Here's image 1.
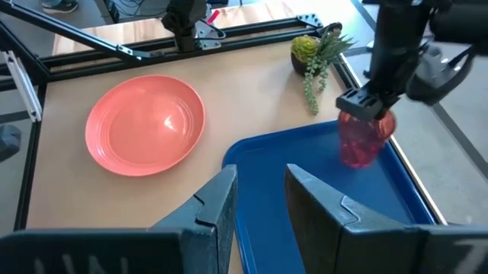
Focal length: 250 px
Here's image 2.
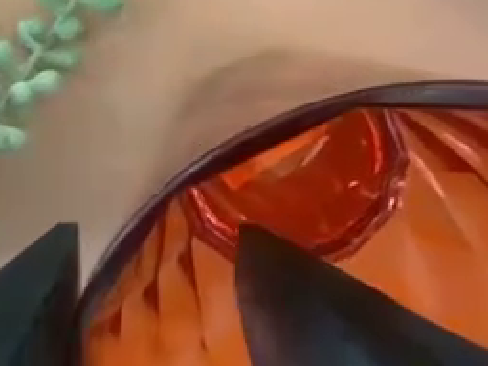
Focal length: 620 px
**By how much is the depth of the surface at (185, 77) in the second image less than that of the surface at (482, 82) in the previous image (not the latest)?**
1.672 m

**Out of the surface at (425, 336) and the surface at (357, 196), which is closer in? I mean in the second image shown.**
The surface at (425, 336)

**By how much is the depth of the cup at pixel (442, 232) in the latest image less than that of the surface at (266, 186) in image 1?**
0.334 m

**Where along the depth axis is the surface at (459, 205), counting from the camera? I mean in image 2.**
0.176 m

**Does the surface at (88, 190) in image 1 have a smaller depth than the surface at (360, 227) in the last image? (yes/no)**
No

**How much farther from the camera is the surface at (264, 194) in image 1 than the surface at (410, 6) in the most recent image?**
0.303 m

